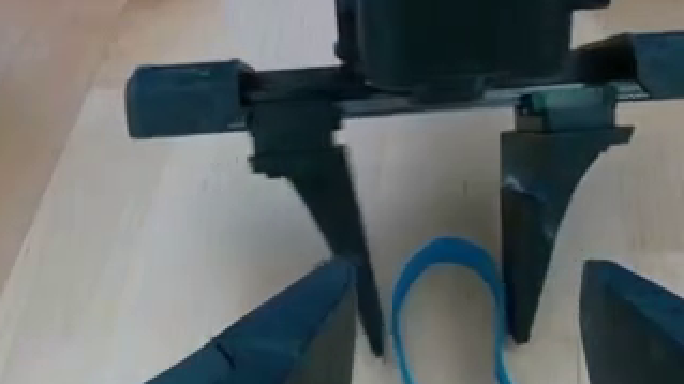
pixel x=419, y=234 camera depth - 0.264 meters
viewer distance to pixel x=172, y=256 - 0.273 meters
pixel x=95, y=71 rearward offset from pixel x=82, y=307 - 0.067 meters
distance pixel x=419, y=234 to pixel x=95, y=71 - 0.176 meters
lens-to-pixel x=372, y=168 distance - 0.284 meters
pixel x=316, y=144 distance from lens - 0.208 meters
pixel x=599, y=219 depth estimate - 0.257 meters
